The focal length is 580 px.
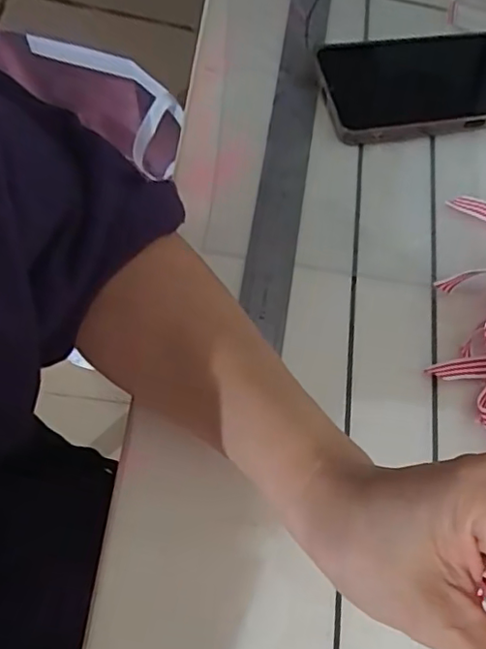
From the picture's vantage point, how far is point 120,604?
26.5cm

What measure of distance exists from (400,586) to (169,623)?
0.470 feet

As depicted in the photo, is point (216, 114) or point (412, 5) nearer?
point (216, 114)

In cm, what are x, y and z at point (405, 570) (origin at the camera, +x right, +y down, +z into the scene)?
(4.9, 7.4, 16.0)

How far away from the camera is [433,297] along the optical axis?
0.351 meters

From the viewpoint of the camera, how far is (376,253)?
366mm

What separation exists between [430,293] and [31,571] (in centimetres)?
33.2

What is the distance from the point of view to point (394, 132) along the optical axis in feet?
1.336

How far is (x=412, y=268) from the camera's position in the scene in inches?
13.96

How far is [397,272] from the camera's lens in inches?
13.98

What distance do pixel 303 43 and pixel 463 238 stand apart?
179 millimetres

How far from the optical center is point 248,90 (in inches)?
16.71

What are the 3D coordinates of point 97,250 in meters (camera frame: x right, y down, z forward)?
(-0.057, -0.026, 0.265)

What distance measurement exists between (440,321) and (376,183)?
102mm

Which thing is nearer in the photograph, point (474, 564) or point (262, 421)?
point (474, 564)

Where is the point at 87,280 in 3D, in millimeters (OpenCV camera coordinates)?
(-62, -14, 267)

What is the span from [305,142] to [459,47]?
14.0cm

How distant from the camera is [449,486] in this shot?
156 mm

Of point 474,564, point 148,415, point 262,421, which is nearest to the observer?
point 474,564

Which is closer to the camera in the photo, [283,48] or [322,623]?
[322,623]

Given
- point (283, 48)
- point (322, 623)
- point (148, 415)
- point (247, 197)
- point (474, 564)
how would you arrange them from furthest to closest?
point (283, 48) > point (247, 197) > point (148, 415) > point (322, 623) > point (474, 564)

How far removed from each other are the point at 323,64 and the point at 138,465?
0.982 feet

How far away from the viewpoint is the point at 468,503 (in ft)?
0.493
